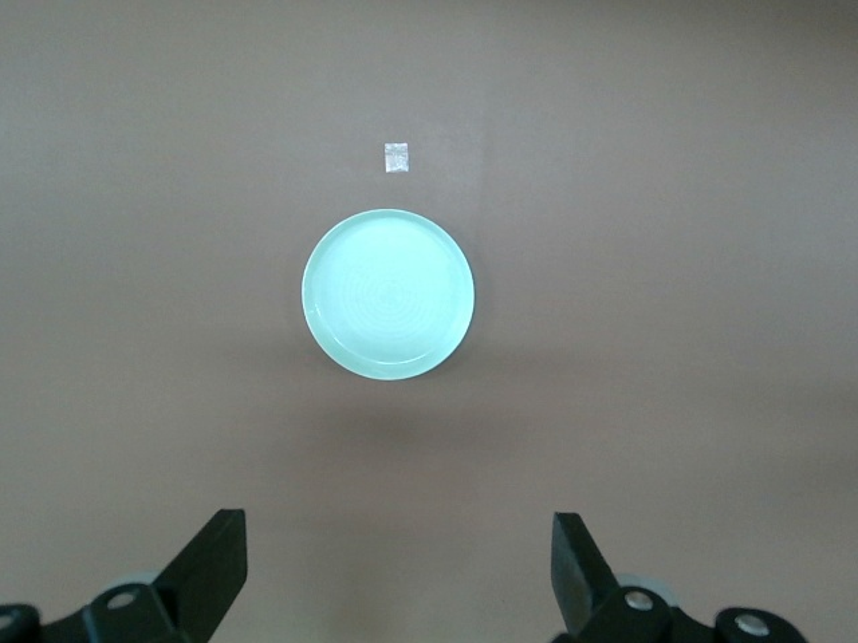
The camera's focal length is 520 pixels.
Can you estimate how wide the plate actually is, in centimetres? Roughly is fine. Number only.
19

What's the z-distance of the plate from the camera, in centimetres? Roughly is fine. Number only.
57

